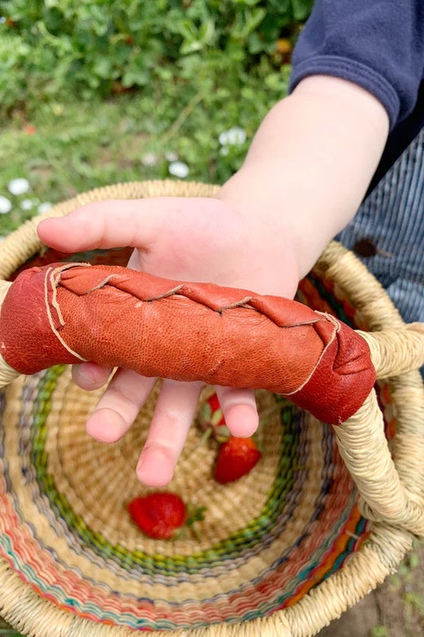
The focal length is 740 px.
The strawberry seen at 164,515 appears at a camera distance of 42 centimeters.
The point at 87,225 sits 30 centimeters from the camera.
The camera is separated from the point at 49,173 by 57 centimeters.
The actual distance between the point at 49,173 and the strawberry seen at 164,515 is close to 29 centimeters.
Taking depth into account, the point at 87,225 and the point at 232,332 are 7 centimeters apart.
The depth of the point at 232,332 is 29 centimeters.
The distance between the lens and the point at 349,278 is 39 centimeters.
